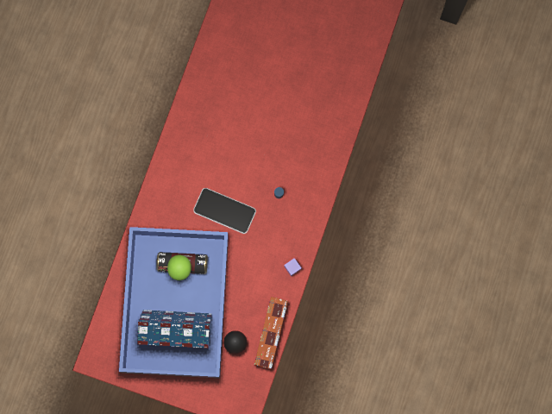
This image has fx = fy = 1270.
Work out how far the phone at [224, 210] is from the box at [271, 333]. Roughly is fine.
Approximately 1 ft
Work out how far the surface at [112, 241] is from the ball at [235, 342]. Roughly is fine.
Approximately 3 ft
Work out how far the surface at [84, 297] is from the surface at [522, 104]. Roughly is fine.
Approximately 5 ft
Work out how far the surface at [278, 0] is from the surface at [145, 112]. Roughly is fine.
Approximately 3 ft
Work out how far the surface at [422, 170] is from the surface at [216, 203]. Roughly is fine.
Approximately 3 ft
